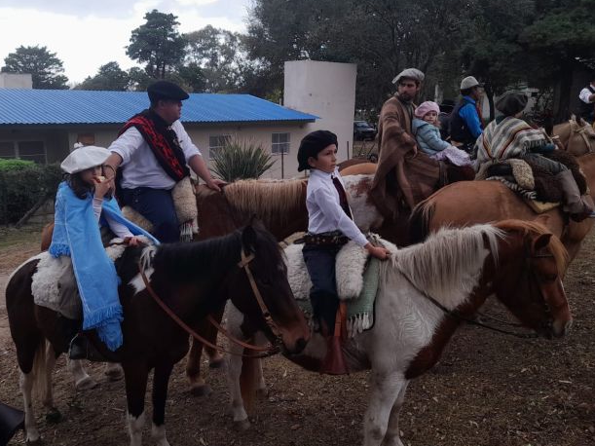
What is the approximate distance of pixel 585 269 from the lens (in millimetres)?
7279

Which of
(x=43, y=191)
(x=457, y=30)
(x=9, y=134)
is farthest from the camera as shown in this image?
(x=457, y=30)

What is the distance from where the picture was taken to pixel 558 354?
4897 mm

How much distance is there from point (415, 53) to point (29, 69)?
5817 centimetres

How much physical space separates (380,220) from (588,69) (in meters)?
23.2

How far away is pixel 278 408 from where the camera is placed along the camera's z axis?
13.7 ft

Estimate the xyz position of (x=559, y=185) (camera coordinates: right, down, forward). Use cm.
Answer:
(259, -37, 492)

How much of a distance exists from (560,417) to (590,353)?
4.13 feet

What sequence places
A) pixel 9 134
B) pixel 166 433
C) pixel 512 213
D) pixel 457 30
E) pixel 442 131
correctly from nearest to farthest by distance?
pixel 166 433 < pixel 512 213 < pixel 442 131 < pixel 9 134 < pixel 457 30

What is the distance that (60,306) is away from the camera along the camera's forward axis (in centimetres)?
310

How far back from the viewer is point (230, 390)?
13.1 ft

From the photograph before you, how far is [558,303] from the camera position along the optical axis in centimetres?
316

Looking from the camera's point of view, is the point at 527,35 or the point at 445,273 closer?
the point at 445,273

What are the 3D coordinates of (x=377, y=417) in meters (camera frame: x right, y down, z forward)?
(0.50, 1.23, 3.07)

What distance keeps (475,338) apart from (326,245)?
2.89 metres

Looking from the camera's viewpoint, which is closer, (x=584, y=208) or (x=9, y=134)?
(x=584, y=208)

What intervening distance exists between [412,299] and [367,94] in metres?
24.8

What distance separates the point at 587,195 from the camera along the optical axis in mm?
5192

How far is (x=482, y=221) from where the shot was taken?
4711mm

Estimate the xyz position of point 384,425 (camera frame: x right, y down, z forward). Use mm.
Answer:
(547, 1280, 3075)

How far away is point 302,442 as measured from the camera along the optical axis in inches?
147

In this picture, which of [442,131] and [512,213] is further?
[442,131]

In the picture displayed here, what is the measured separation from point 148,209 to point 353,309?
2094 millimetres
